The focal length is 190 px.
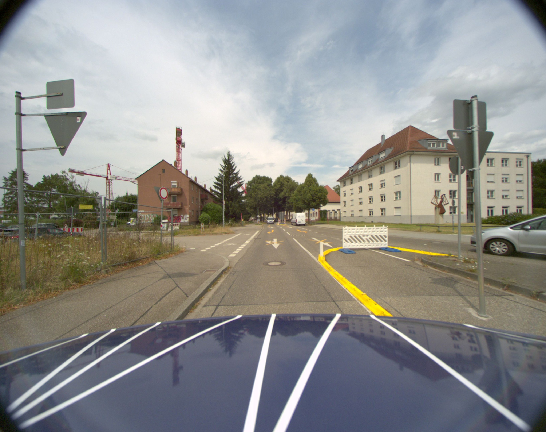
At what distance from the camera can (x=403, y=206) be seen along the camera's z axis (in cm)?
3210

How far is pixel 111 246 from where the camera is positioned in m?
5.39

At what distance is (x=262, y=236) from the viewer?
1726 centimetres

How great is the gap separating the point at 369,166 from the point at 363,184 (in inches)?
174

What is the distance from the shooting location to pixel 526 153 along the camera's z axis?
3354 cm

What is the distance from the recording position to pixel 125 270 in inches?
221

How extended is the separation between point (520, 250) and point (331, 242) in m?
7.63

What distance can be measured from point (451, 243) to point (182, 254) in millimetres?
15049

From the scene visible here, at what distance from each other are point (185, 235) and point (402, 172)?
34.3 m

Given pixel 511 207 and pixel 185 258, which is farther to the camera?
pixel 511 207

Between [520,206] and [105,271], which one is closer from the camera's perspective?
[105,271]

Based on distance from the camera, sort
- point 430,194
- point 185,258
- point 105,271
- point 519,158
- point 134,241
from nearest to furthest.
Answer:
point 105,271, point 134,241, point 185,258, point 430,194, point 519,158

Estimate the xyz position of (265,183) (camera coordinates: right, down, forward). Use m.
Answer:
(-3.12, -12.68, 70.95)

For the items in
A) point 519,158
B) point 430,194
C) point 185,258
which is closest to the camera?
point 185,258

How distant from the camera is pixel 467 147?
2811mm

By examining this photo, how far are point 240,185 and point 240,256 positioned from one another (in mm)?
41180

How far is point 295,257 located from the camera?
817 cm

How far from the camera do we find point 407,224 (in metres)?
30.0

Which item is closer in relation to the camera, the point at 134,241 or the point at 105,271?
the point at 105,271

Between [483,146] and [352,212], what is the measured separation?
48.3 metres

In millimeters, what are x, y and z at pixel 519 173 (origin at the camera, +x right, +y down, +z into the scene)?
(42865, -7674, 33414)

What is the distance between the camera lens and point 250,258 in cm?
821

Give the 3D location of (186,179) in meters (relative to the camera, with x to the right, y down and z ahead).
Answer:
(-17.18, -7.49, 37.60)
